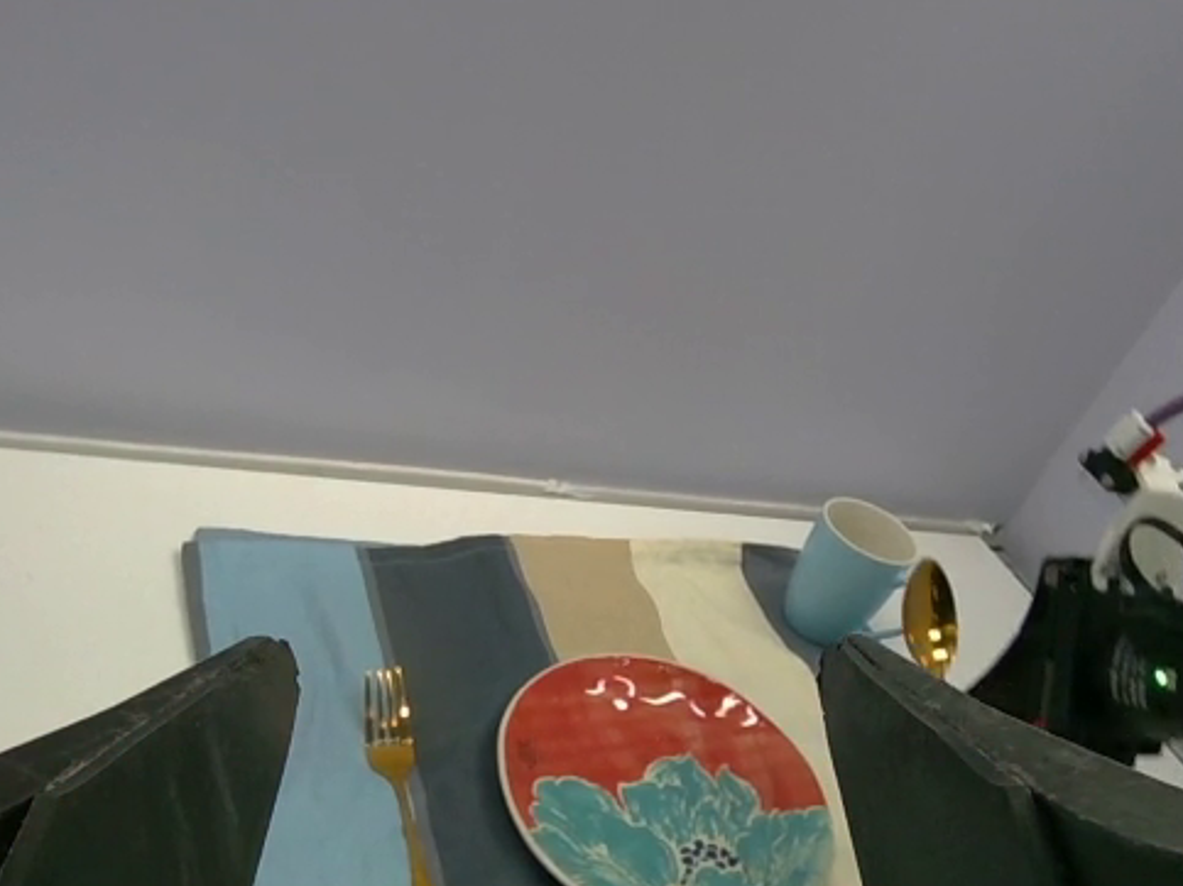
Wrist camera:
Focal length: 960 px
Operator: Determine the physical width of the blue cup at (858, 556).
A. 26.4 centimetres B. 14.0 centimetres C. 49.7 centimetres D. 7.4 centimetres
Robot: D.
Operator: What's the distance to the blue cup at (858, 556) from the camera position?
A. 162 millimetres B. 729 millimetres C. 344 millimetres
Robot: B.
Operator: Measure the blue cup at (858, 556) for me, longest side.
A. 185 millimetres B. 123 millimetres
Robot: B.
